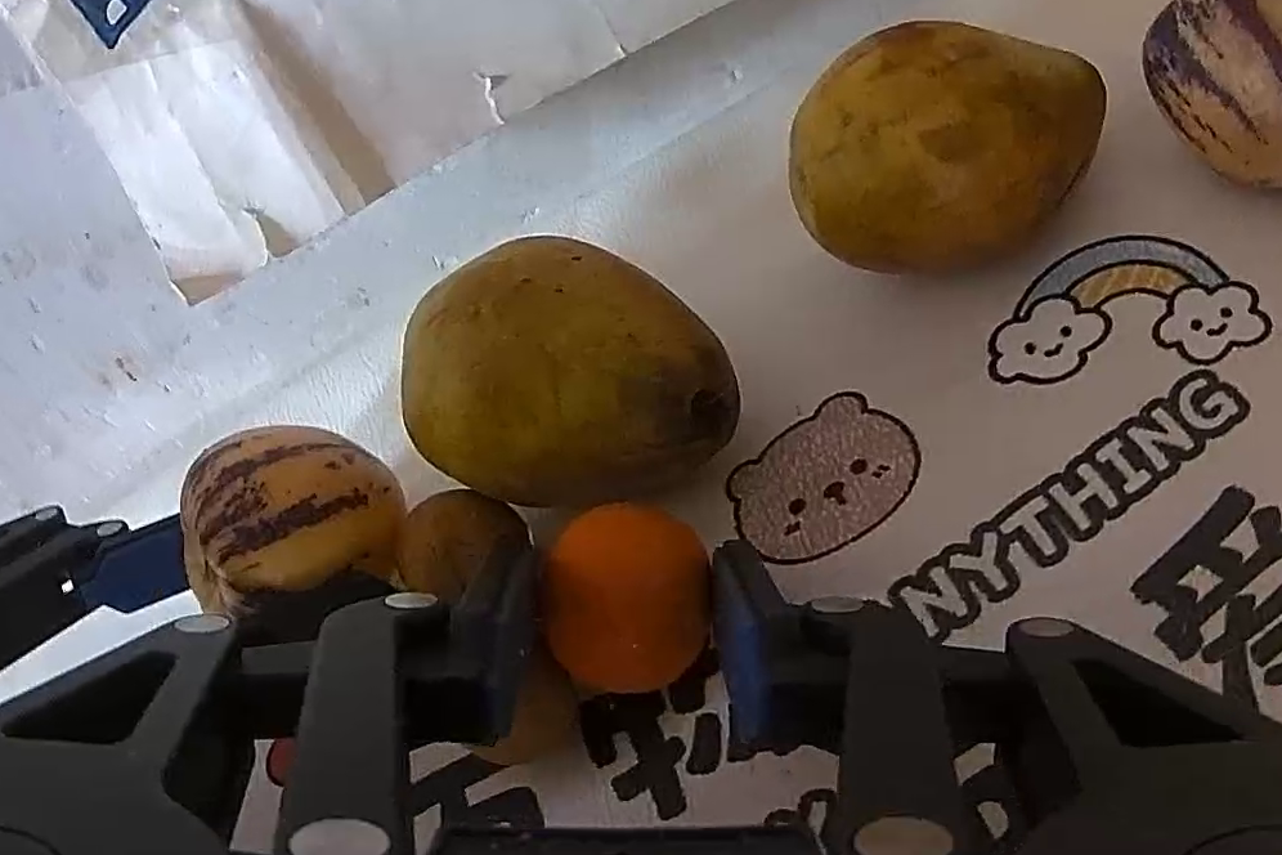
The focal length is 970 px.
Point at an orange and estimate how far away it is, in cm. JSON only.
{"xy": [623, 577], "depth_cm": 13.4}
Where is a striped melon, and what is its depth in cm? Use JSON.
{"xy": [1259, 66], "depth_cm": 14.5}
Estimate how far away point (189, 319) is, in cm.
27.0
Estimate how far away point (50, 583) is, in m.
0.196
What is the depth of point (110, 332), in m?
0.264
